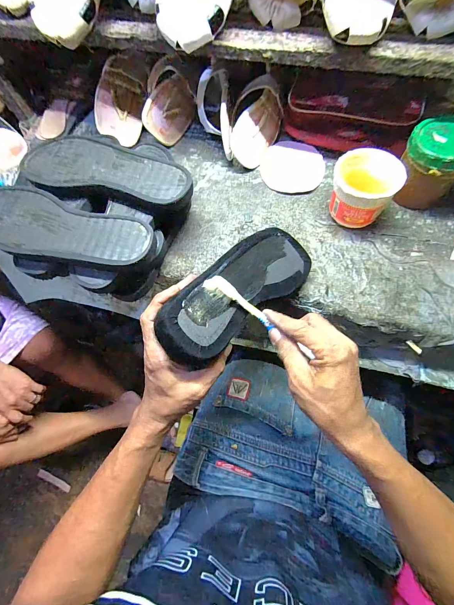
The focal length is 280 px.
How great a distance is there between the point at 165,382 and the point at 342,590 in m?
0.277

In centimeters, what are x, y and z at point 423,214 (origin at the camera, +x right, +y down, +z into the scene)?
(32.3, -14.6, 46.8)

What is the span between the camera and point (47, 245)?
36.1 centimetres

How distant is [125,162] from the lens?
1.351 feet

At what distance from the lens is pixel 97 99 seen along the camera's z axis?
1.697ft

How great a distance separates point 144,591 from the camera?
8.82 inches

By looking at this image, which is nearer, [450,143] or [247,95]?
[450,143]

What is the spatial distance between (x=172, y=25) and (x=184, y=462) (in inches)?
25.25

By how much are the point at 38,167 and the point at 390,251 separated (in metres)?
0.548

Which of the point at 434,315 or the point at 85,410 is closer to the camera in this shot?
the point at 434,315

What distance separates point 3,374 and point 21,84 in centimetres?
55.5

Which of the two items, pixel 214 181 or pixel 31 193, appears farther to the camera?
pixel 214 181

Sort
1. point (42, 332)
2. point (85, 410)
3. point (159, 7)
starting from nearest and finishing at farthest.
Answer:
point (159, 7) → point (42, 332) → point (85, 410)

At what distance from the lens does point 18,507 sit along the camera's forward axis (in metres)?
1.052

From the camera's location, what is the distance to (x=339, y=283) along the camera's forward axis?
43.1 cm

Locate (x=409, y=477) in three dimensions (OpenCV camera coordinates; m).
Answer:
(0.166, 0.159, 0.254)

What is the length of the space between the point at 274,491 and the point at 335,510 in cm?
9.6

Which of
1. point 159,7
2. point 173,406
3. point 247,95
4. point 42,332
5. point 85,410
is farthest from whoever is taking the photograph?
point 85,410

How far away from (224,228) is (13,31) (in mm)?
444

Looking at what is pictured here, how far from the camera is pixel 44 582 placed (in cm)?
28.1

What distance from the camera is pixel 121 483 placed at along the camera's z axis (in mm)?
310

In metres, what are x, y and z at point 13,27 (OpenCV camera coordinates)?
(-0.331, -0.426, 0.438)

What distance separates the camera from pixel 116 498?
0.307 m
